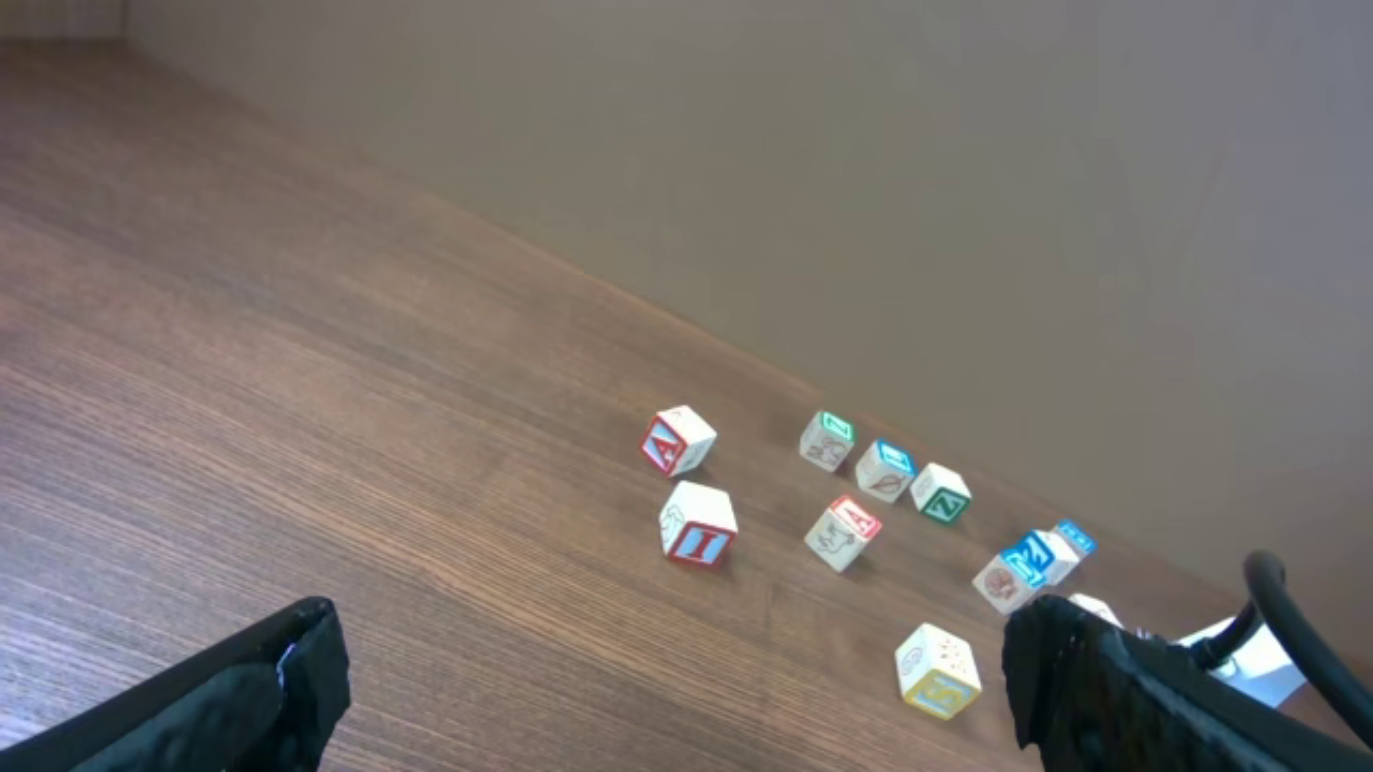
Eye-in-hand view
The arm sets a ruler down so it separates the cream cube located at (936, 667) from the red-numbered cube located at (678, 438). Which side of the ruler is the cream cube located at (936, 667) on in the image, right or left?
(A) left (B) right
B
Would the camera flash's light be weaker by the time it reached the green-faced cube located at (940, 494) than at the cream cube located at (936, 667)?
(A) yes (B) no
A
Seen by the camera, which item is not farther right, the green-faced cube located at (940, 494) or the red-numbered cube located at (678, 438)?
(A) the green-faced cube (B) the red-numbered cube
B
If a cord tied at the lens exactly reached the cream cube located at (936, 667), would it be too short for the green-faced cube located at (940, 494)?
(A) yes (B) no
A
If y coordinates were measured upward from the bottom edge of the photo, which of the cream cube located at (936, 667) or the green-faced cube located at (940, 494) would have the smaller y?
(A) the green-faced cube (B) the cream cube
B
